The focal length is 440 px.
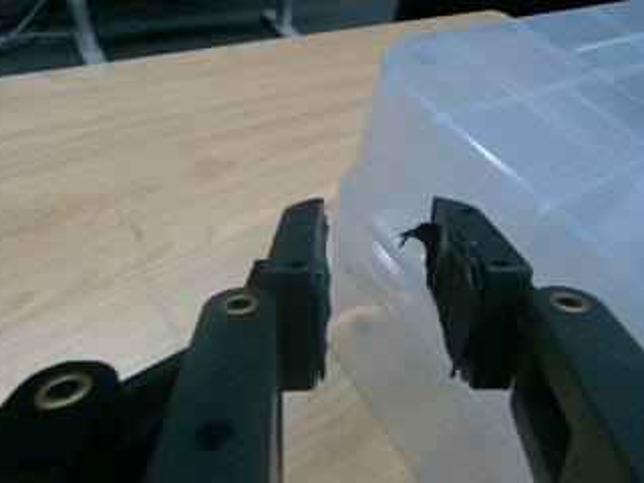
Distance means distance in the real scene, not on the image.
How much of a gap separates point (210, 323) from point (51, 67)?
5.796 feet

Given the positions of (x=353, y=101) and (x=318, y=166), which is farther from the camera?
(x=353, y=101)

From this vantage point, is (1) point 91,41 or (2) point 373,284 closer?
(2) point 373,284

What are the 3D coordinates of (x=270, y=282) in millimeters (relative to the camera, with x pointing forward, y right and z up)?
(82, -9, -8)

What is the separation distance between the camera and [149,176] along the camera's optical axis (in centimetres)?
35.2

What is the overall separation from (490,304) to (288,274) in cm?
3.8

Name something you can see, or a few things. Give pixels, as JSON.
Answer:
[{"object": "box", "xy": [574, 172]}]

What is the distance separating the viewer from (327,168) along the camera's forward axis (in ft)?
1.261

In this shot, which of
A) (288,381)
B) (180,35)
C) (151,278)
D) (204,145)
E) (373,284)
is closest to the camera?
(288,381)

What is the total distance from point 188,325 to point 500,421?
19.1 cm

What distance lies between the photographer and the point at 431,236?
11.0 centimetres

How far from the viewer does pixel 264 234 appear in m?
0.327

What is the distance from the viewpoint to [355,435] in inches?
9.58

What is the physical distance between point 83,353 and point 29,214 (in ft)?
0.399

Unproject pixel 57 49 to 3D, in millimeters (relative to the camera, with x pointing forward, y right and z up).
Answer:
(1556, -912, 665)

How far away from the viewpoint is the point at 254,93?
0.442 m

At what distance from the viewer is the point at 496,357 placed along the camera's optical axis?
82 mm

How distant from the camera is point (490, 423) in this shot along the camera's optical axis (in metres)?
0.158
